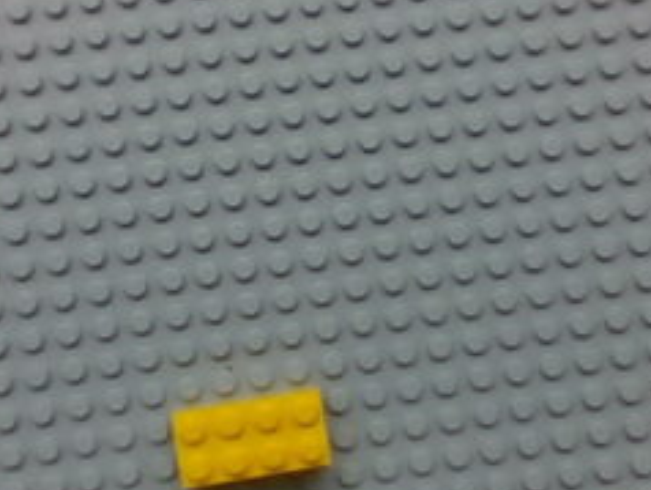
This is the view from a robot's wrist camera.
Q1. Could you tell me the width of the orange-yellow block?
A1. about 0.016 metres

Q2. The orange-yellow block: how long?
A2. about 0.031 metres

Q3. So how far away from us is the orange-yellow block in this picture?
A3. about 0.263 metres

